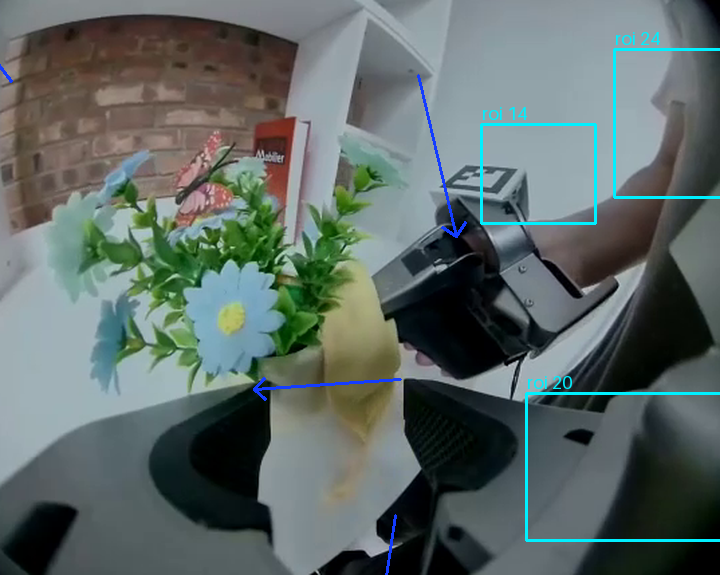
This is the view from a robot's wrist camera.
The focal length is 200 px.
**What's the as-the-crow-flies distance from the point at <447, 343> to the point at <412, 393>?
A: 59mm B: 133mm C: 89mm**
C

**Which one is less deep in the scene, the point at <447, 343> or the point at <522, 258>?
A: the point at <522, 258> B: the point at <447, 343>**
A

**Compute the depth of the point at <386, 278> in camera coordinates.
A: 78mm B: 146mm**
B

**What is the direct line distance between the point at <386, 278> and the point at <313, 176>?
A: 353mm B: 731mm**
A

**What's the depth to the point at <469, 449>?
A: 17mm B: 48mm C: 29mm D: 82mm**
B

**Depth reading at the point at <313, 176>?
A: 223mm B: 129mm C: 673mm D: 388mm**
D

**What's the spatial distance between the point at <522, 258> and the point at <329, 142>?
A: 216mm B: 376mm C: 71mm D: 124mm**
B

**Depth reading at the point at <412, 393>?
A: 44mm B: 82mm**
B

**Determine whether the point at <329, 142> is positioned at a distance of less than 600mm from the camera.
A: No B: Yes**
B

